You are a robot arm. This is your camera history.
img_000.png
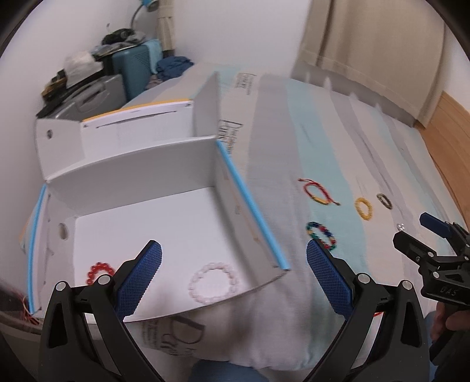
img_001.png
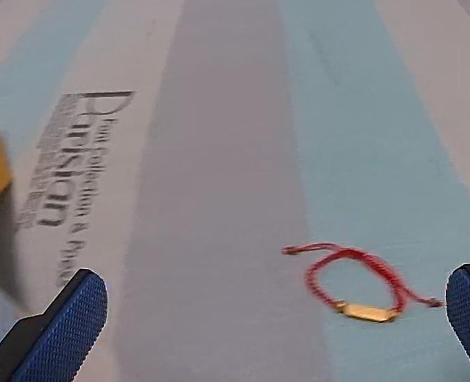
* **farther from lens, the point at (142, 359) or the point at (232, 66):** point at (232, 66)
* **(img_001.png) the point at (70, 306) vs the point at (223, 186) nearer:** point at (70, 306)
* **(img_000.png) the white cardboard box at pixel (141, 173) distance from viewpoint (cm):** 27.9
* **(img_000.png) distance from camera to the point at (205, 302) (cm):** 23.1
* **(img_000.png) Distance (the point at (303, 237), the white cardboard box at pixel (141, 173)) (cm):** 31.6
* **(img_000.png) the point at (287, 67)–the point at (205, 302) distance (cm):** 128.4
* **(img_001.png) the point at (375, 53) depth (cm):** 47.4
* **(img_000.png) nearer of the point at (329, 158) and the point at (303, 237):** point at (303, 237)
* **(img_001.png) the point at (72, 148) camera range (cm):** 42.6
